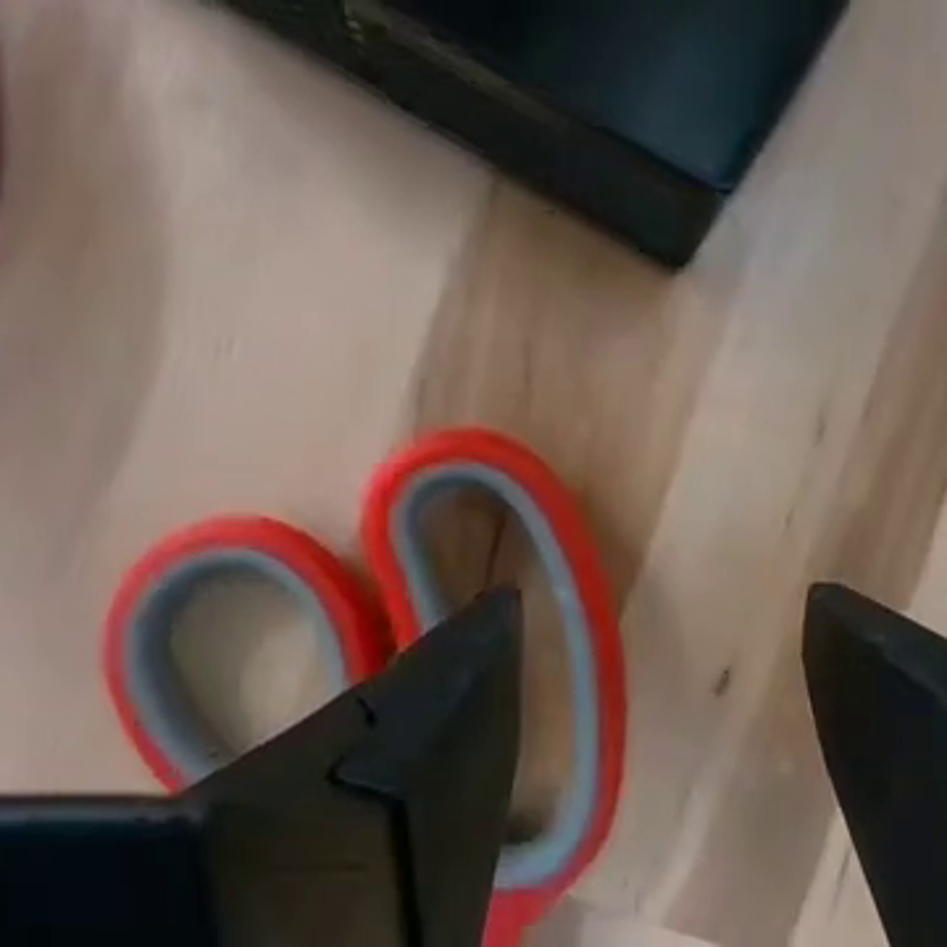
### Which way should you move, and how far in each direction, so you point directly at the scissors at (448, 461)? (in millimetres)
32 to the left; 16 up

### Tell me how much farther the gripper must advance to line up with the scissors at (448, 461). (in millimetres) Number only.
21

